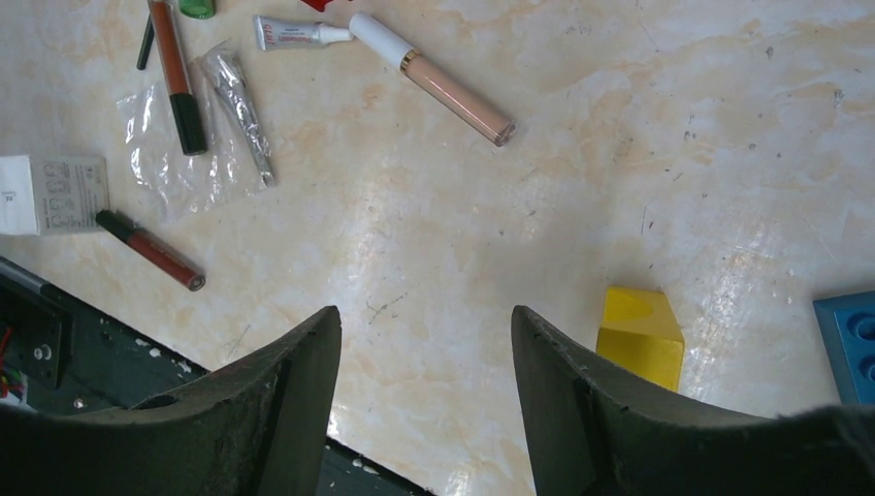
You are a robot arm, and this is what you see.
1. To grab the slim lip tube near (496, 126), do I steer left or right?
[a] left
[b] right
b
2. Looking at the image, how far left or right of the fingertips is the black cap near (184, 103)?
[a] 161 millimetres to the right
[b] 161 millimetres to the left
b
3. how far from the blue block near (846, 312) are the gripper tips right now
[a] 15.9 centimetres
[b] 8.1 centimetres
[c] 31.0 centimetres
a
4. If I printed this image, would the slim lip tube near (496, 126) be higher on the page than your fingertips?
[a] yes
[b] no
a
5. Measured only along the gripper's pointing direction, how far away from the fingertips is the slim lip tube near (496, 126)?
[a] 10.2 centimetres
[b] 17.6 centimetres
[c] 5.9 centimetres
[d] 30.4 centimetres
a
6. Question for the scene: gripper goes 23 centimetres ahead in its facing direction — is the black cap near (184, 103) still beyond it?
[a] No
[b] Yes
a
